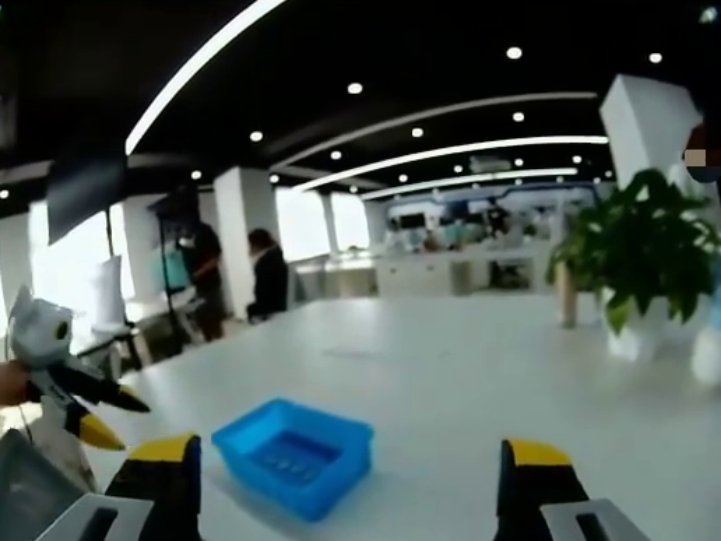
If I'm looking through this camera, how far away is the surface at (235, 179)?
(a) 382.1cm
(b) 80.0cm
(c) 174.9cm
(a) 382.1cm
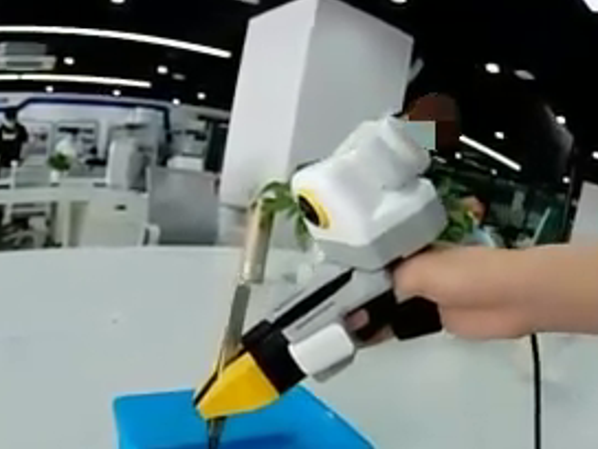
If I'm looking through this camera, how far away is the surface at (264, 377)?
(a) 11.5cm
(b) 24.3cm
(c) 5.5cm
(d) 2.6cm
(b) 24.3cm
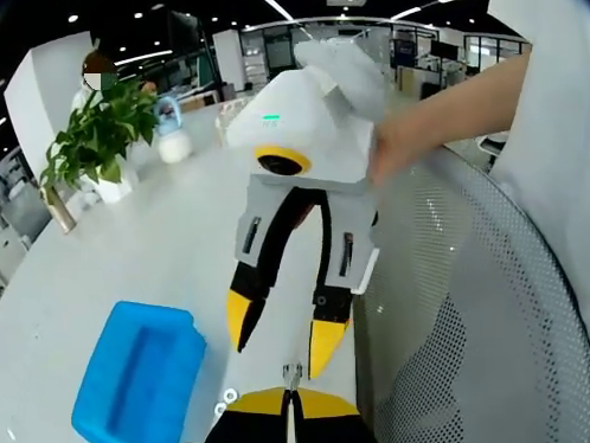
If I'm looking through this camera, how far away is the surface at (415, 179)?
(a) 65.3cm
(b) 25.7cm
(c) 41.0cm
(b) 25.7cm
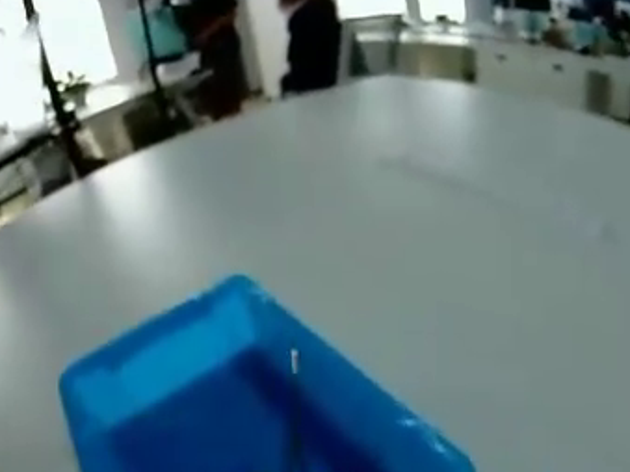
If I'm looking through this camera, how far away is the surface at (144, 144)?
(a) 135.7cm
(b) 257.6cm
(b) 257.6cm
